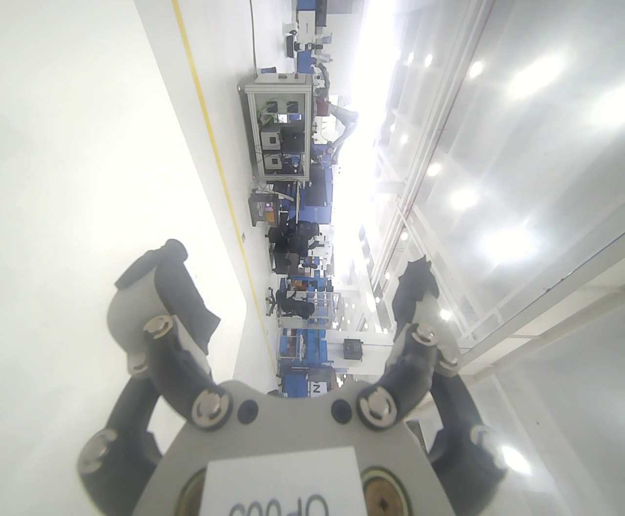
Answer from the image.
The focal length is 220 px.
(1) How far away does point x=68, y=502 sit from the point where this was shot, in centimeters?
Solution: 24.6 cm
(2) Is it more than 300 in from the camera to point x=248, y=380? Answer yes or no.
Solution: No
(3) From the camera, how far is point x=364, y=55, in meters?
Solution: 4.861 m
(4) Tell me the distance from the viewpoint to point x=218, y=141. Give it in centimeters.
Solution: 217.3 cm
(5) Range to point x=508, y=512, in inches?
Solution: 122.8 in
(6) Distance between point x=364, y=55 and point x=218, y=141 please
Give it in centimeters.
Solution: 482.2 cm
